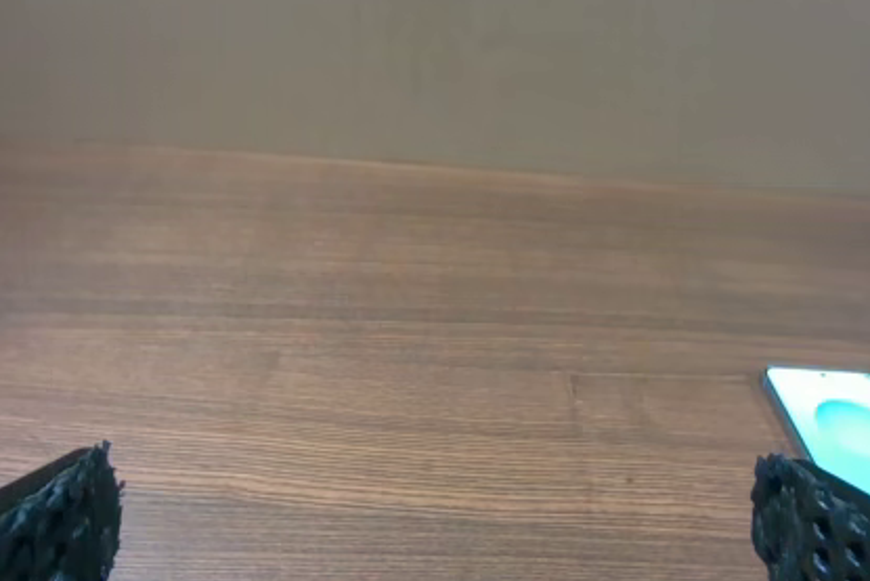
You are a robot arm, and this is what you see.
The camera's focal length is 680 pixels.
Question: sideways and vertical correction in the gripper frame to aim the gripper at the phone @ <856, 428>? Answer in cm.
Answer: 21.2 centimeters right; 16.6 centimeters down

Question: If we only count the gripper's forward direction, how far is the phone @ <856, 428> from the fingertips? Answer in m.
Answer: ~0.204 meters

